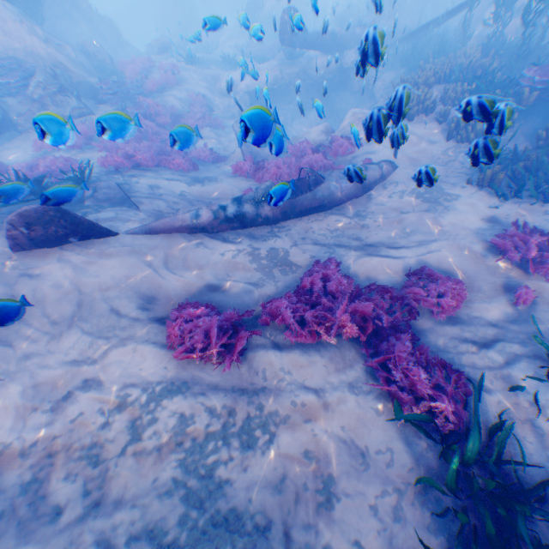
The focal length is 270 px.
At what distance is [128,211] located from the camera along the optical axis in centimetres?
721

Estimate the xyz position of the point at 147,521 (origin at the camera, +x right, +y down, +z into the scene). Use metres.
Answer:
(-1.61, 3.13, 3.49)

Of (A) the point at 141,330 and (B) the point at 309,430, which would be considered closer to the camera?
(B) the point at 309,430

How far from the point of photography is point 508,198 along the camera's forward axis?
7.56 metres

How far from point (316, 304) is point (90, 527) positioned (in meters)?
4.49

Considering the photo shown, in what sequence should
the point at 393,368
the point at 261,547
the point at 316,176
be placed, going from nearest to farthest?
the point at 261,547, the point at 393,368, the point at 316,176

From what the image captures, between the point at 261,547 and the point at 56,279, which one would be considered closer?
the point at 261,547

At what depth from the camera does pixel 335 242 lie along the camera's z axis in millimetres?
7258

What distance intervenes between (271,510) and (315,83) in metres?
21.7

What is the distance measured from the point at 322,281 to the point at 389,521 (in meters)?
3.84

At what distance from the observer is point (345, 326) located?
504cm

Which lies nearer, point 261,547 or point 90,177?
point 261,547

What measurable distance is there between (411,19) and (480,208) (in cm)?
2256

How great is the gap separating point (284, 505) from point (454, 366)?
3.53 m

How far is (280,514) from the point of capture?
3643 millimetres

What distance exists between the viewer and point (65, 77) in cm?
1327

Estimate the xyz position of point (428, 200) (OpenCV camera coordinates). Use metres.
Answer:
(4.45, -2.14, 7.93)

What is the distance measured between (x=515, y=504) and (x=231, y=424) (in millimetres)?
3682

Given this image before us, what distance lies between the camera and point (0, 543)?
335 centimetres

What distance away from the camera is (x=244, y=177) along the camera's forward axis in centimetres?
1020

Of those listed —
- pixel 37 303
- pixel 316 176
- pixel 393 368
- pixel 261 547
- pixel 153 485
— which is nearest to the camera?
pixel 261 547

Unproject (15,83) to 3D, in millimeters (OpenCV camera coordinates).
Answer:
(-11521, -8474, 12188)

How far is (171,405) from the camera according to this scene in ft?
14.1
